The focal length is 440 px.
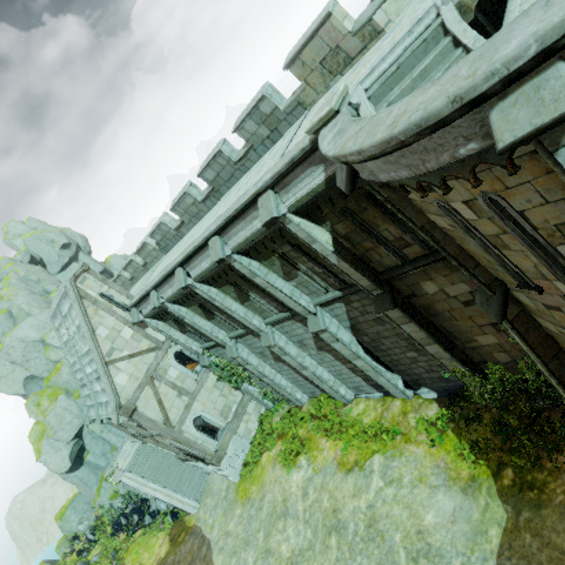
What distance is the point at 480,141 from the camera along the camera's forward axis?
4.99 m

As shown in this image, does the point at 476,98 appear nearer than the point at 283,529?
Yes

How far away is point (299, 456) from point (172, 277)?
10209 mm

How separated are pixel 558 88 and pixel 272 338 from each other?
52.4 ft

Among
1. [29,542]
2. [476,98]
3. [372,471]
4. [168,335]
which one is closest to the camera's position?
[476,98]

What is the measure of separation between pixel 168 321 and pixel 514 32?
2212cm

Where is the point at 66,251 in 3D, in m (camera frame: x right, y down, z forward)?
(-25.55, -3.87, 53.55)

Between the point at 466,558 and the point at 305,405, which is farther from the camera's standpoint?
the point at 305,405

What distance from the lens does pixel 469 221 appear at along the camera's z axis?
701 cm

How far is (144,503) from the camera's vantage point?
34702 mm

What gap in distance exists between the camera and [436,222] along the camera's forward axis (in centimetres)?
834

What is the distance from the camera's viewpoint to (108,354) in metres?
23.5

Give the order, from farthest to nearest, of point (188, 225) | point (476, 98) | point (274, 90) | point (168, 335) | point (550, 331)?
point (168, 335)
point (188, 225)
point (274, 90)
point (550, 331)
point (476, 98)

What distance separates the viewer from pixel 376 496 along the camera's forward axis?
15.8 m

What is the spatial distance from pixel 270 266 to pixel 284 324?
3.99 m

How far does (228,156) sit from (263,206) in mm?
5878

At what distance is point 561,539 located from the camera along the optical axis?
10801 mm

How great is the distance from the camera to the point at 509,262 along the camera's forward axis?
24.2 ft

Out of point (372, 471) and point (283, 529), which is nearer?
point (372, 471)

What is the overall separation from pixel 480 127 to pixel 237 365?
21.2m

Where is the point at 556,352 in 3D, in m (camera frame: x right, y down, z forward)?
(6.18, 1.55, 9.78)

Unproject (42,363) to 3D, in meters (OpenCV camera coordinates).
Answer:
(-19.17, 6.32, 36.63)

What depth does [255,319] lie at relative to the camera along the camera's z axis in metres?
19.0
